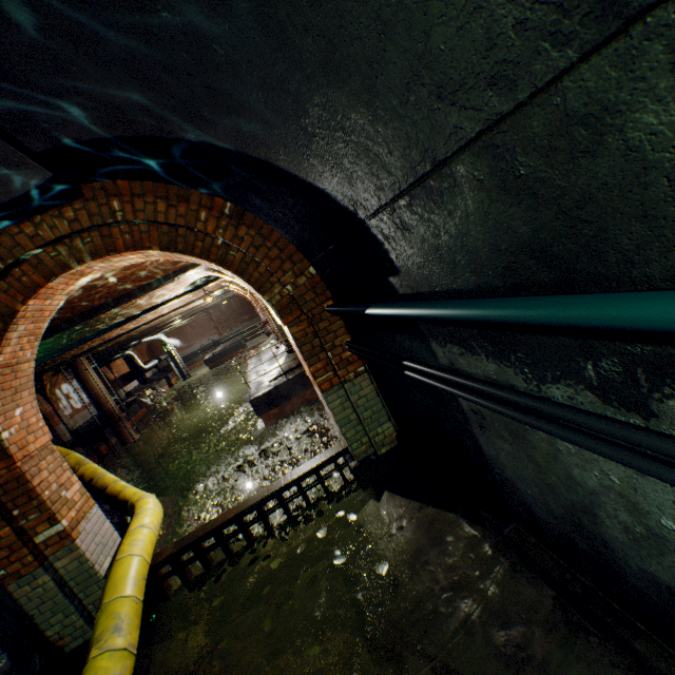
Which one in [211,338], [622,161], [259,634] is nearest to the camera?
[622,161]

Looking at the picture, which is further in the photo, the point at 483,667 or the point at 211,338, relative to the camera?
the point at 211,338

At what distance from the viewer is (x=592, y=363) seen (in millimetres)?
1213

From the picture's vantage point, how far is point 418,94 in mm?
1105

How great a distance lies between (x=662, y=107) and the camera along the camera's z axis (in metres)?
0.68

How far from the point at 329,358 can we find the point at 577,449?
2959 millimetres

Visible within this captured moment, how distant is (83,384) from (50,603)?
737 inches

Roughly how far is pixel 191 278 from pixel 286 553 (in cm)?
1032

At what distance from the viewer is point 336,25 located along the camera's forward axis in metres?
1.08

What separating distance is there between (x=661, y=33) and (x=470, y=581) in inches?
132

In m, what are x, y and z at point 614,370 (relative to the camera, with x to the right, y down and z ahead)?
(0.94, 0.11, 1.15)

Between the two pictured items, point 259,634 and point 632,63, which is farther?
point 259,634

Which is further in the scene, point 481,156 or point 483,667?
point 483,667

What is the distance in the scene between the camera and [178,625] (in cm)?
394

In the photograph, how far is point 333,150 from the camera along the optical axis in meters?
1.71

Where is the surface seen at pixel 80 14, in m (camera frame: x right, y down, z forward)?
(-1.12, -1.41, 1.47)

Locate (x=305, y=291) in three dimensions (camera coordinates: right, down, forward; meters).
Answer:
(-0.38, -0.55, 4.02)

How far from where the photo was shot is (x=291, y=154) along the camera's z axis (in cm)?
203

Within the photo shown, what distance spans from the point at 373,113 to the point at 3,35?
1.84m

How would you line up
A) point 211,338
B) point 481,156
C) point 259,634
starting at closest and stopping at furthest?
point 481,156, point 259,634, point 211,338

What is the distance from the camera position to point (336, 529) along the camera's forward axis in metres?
4.23

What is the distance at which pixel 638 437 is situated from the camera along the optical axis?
109 cm

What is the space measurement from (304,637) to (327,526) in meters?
1.19
